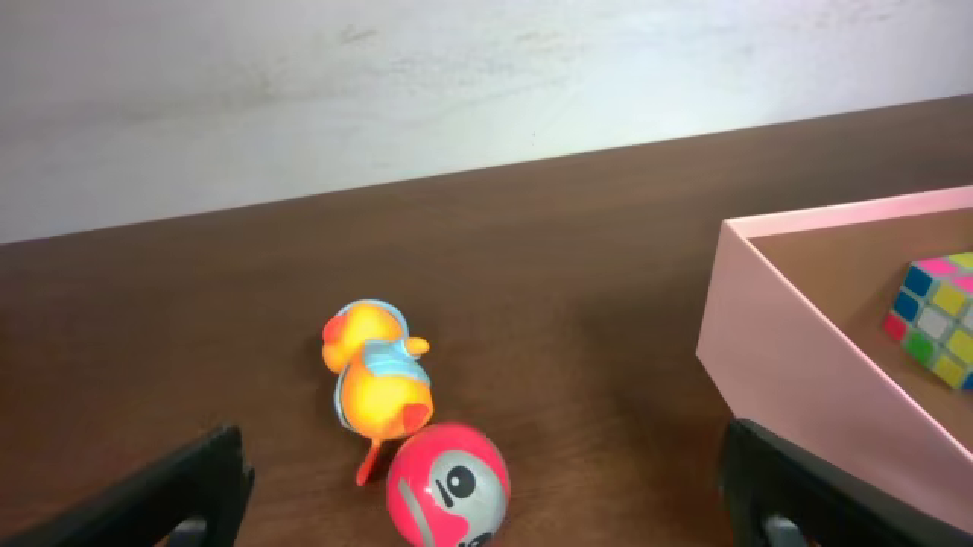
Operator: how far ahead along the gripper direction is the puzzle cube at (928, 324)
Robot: about 17.6 cm
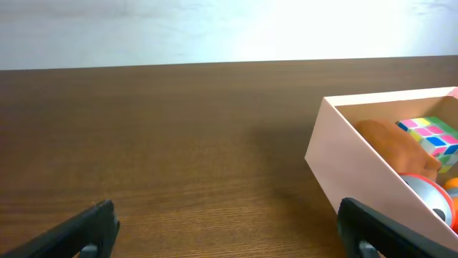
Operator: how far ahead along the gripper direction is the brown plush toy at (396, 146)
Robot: about 13.3 cm
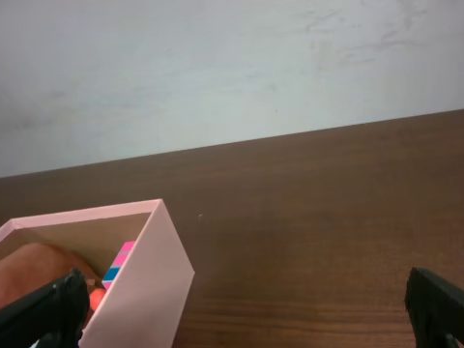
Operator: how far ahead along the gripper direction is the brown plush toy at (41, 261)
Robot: about 16.0 cm
